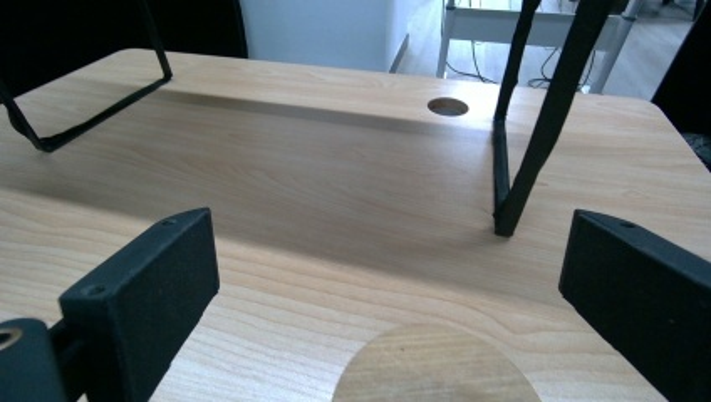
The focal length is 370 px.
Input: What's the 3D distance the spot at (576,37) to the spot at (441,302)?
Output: 14.9 cm
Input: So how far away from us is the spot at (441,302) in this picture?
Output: 20.9 cm
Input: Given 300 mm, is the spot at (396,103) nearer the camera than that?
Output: no
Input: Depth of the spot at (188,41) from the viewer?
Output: 138.7 cm
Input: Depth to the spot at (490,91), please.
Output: 43.3 cm
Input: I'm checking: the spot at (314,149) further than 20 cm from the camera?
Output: yes
